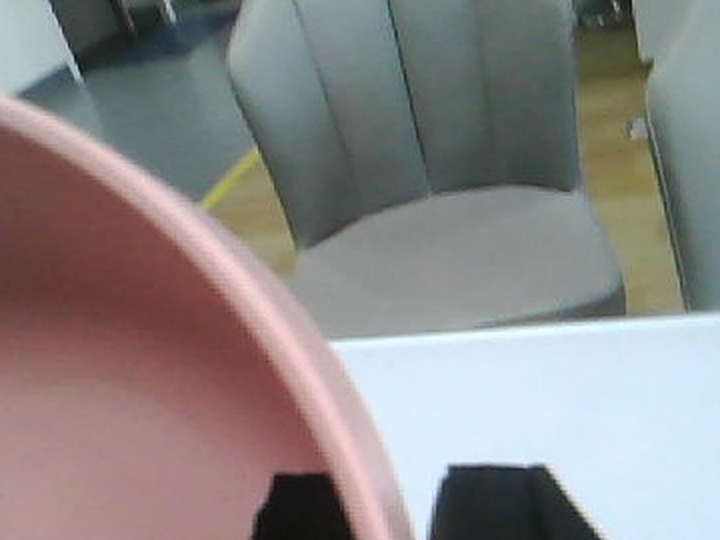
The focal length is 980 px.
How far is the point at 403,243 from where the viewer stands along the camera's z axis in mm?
1458

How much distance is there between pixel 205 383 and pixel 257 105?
131.6 cm

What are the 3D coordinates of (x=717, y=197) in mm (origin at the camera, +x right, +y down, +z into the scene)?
(337, -69, 923)

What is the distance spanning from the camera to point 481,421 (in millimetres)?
553

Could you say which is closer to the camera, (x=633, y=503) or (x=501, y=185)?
(x=633, y=503)

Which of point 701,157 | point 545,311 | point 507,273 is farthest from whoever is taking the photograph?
point 507,273

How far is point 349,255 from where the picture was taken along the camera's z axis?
147.5 cm

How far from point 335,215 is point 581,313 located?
47.8 centimetres

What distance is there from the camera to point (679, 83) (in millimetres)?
897

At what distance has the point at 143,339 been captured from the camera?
13.8 centimetres

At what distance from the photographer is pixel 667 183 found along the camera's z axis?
92.0 cm

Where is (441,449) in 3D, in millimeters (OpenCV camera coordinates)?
(45, 99, 542)

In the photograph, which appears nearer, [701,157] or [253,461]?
[253,461]

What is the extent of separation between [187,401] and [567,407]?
1.418 feet

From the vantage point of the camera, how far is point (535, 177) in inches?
58.35

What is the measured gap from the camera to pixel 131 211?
0.119 m

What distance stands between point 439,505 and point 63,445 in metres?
0.069

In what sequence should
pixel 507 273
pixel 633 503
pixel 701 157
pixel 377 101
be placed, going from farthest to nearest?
pixel 377 101 → pixel 507 273 → pixel 701 157 → pixel 633 503

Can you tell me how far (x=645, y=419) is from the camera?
51.9 centimetres

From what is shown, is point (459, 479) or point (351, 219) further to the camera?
point (351, 219)

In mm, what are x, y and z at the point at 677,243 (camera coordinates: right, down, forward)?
(307, -26, 946)

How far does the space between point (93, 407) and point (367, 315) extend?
1.158m

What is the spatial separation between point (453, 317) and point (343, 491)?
115.4cm
